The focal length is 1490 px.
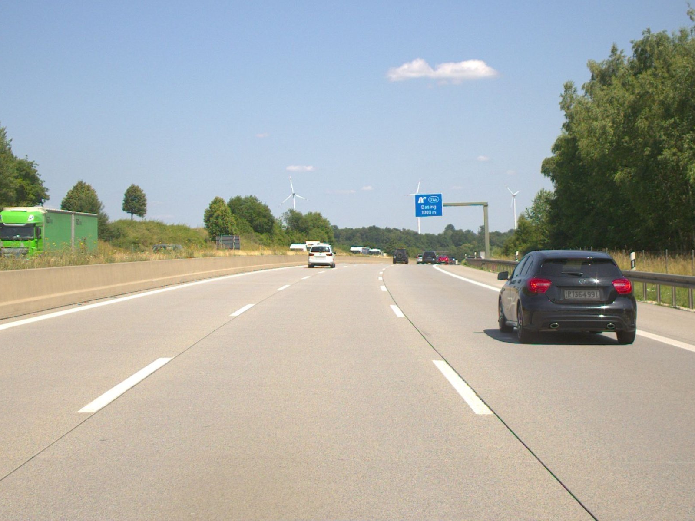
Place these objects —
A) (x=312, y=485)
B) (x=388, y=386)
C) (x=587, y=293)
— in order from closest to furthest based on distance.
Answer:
(x=312, y=485), (x=388, y=386), (x=587, y=293)

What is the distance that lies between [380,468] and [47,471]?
2222 mm

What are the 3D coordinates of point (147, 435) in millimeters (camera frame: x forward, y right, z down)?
(11640, -1569, 1360)

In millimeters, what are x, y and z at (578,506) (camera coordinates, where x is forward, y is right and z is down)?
(8667, 1346, 1422)

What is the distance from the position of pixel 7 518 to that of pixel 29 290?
2232 cm

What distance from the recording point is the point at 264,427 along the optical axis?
1225 centimetres

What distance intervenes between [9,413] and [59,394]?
61.7 inches

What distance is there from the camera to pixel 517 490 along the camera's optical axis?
9224mm

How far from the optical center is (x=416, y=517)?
8284mm

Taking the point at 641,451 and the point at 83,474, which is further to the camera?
the point at 641,451

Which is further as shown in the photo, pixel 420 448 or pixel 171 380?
pixel 171 380

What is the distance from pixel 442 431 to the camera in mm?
12117

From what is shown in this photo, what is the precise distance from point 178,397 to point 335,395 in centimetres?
157

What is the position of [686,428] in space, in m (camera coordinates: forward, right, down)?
(12.55, 2.85, 1.40)

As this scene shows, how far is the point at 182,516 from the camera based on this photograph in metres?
8.19

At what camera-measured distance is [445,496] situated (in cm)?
900

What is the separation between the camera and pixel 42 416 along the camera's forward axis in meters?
12.7

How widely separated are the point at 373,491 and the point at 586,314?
1221cm

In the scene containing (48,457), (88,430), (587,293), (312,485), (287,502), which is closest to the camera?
(287,502)

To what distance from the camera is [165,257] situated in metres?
52.0

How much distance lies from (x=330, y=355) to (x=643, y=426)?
303 inches

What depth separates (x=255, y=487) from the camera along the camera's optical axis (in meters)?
9.28

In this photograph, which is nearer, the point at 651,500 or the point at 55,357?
the point at 651,500
